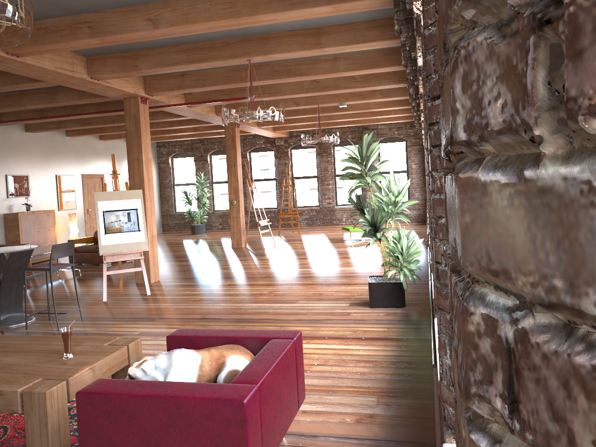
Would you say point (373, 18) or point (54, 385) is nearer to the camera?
point (54, 385)

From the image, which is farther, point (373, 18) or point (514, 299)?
point (373, 18)

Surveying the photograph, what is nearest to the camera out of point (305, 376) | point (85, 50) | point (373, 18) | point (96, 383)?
point (96, 383)

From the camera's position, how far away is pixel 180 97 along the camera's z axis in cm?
962

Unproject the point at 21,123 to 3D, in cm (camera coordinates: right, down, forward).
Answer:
(-584, -162, 1090)

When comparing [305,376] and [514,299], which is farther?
[305,376]

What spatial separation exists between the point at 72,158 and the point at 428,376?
1265cm

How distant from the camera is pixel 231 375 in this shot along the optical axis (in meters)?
2.86

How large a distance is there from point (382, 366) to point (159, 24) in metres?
3.82

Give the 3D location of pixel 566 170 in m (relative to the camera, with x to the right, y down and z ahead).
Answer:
(0.11, -0.01, 0.22)

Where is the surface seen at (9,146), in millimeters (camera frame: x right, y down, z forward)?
(-6692, -1221, 11940)

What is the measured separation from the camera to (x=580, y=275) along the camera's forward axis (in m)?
0.22

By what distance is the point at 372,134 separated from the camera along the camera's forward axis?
19.9ft

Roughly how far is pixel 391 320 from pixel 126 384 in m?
3.54

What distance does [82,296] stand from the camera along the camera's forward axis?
7.79 metres

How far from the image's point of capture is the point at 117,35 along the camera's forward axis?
522cm

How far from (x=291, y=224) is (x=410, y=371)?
39.0 feet

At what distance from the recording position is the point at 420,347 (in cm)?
462

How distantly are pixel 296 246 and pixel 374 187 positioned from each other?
265 inches

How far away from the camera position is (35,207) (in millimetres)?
12666

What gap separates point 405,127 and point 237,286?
10.2 m

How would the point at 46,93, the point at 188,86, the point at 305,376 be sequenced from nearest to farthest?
the point at 305,376, the point at 188,86, the point at 46,93

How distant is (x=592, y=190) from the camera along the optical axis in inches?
8.2
